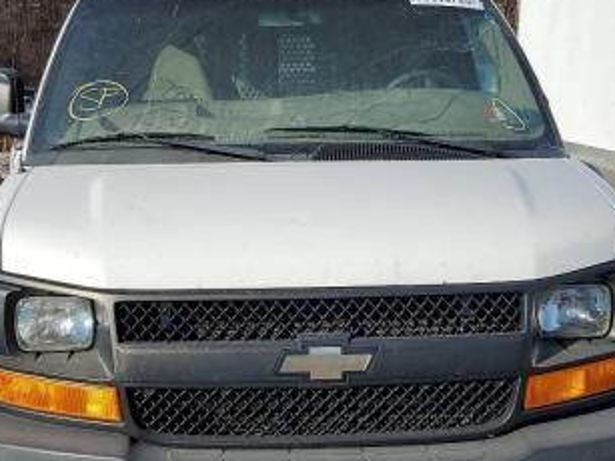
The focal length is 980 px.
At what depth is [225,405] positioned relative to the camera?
2.75 metres

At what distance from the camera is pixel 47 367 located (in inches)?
109

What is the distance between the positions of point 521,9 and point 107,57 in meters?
10.5

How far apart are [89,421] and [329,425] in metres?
0.68

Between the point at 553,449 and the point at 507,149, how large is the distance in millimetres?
1248

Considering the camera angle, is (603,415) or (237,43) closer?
(603,415)

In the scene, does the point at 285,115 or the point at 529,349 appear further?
the point at 285,115

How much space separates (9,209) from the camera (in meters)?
2.99

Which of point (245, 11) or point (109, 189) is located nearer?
point (109, 189)

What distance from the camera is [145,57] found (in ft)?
12.8

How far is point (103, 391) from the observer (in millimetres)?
2716

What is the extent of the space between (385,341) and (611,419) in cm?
73

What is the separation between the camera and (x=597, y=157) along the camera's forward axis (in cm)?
1131

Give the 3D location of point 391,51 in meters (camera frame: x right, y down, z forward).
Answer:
(0.34, -0.73, 4.01)

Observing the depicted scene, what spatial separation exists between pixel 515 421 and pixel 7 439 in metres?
1.44

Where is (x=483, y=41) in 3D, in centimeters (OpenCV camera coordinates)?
(74, -79, 415)

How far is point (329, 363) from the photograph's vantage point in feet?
8.85

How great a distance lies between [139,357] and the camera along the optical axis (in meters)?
2.68

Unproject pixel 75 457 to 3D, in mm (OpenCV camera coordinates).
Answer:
(-634, 620, 2664)

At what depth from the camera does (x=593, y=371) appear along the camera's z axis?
2.88 metres

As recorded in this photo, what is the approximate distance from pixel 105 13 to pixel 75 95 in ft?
1.51
